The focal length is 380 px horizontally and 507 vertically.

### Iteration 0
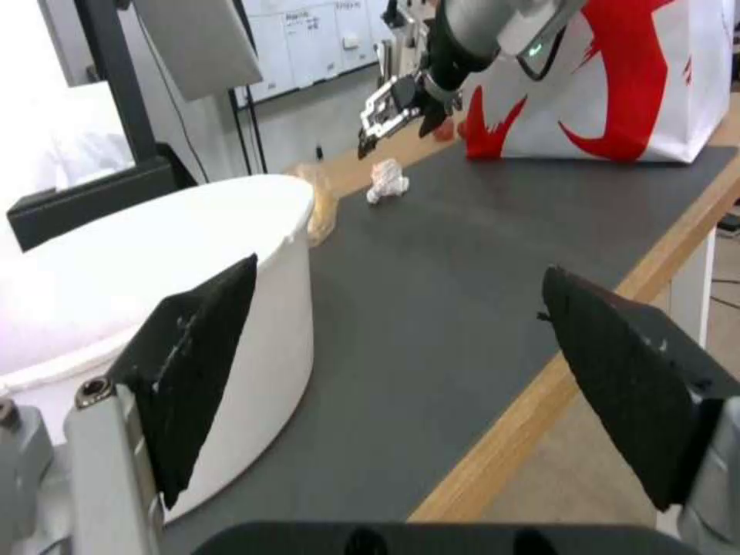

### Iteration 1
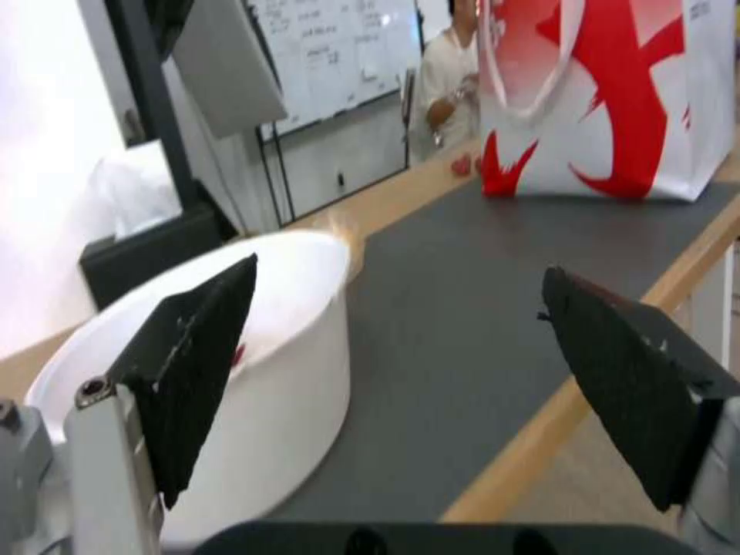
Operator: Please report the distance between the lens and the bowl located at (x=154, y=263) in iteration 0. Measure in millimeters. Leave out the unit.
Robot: 326
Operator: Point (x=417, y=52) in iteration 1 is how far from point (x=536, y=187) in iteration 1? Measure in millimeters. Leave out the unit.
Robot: 3295
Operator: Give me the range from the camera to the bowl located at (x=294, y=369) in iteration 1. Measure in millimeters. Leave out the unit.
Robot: 222
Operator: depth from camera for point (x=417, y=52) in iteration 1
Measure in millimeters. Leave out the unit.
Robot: 3495
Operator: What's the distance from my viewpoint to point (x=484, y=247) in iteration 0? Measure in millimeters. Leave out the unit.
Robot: 362
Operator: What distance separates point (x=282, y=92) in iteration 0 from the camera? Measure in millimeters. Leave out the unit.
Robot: 2847
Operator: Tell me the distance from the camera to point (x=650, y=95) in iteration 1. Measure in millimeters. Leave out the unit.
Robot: 416
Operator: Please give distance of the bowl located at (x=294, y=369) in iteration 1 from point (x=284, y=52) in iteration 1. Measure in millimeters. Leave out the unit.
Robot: 2962
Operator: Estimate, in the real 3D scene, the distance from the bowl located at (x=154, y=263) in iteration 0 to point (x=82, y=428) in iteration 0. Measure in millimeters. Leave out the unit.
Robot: 296
